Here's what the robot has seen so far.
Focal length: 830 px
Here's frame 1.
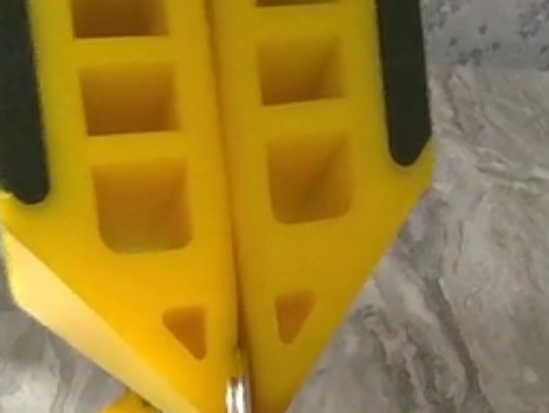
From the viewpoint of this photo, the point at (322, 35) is 9.7 centimeters away.
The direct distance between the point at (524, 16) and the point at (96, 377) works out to 63.2 centimeters.
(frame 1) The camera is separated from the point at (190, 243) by 9.2 centimeters.
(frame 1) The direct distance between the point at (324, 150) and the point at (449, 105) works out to 68.0 centimeters.
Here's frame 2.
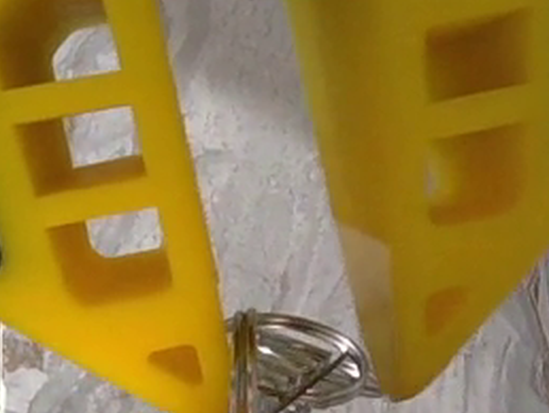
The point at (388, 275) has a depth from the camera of 8.9 centimeters.
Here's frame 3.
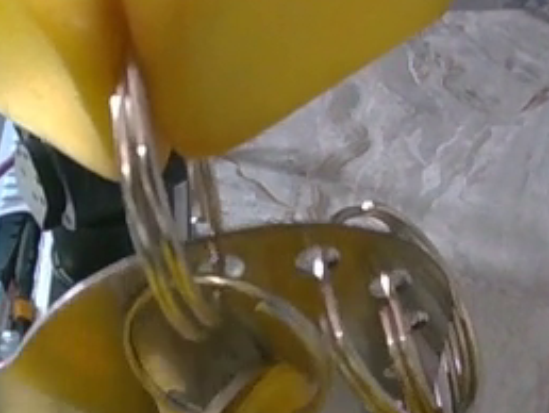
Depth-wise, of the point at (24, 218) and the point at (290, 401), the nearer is the point at (290, 401).
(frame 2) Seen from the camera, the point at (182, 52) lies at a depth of 43.2 centimeters.
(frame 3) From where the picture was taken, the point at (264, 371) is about 8.7 centimeters away.
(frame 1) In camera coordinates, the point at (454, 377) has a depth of 51.3 centimeters.
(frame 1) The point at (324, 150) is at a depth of 9.9 centimeters.
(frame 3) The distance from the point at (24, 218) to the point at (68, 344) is 45.0 centimeters.
